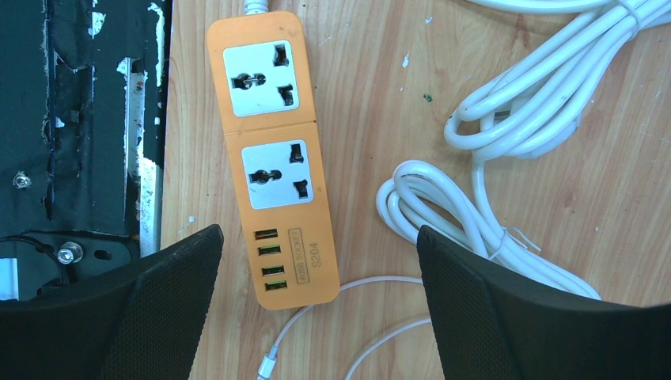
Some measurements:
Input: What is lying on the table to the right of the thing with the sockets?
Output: Bundles of coiled white cable are lying to its right.
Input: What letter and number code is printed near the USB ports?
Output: The code printed there is S204.
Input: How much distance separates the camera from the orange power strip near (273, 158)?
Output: I'd say 179 millimeters.
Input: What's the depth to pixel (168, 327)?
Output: Approximately 101 millimeters.
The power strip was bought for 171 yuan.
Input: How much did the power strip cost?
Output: The power strip cost 171 yuan.
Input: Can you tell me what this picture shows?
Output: It shows an orange power strip with two sockets and four USB ports on a wood-grain surface, with white cables to the right, worn black metal on the left and two dark gripper fingers at the bottom.
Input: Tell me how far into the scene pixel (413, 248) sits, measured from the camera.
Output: Depth: 225 millimeters.
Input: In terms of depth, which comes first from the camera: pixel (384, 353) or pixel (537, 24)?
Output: Pixel (537, 24), I think.
